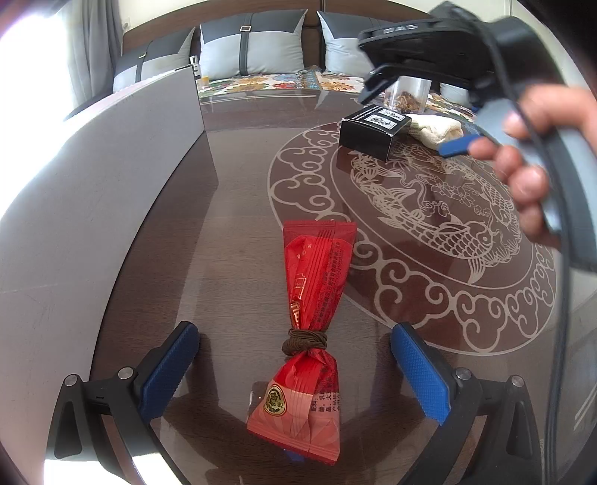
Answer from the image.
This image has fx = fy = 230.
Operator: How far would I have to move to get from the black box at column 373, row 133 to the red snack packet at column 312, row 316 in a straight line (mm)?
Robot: about 196 mm
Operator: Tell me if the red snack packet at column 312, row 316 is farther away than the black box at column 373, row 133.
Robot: no
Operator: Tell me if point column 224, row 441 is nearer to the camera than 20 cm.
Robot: yes
